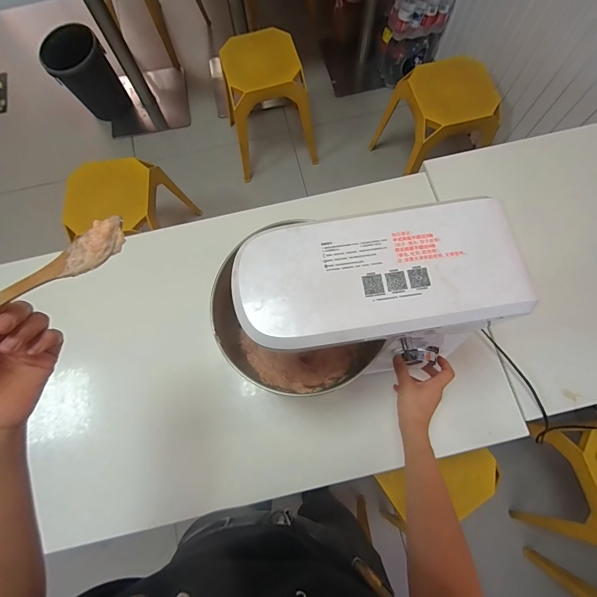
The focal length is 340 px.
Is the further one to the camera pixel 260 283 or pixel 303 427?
pixel 303 427

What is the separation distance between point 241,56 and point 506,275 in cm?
139.4

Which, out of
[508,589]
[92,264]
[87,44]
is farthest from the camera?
[87,44]

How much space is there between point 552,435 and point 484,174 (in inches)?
30.74

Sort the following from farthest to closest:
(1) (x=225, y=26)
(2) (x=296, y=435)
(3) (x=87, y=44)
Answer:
(1) (x=225, y=26) → (3) (x=87, y=44) → (2) (x=296, y=435)

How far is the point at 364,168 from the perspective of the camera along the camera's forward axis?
1698mm

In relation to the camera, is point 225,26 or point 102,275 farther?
point 225,26

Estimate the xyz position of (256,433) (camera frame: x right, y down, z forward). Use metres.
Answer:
(-0.080, 0.256, 0.648)

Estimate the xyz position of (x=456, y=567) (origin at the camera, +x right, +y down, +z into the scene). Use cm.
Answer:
(15.9, 27.0, 34.3)

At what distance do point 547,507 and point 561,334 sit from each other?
0.896 m

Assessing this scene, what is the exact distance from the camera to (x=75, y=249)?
239 millimetres

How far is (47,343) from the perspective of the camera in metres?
0.304

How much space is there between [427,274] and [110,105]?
6.710 ft

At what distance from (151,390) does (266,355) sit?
0.271 meters

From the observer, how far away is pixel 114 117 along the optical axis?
1821 millimetres

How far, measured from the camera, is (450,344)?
0.600m

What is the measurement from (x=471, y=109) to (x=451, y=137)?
39.4 centimetres

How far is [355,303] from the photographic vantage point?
0.368 metres

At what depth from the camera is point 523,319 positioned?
714 millimetres

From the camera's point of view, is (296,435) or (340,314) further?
(296,435)

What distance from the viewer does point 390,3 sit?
1.596 metres

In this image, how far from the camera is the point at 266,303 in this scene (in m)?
0.370

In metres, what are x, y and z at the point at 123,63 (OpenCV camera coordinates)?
(-0.869, -1.165, 1.694)
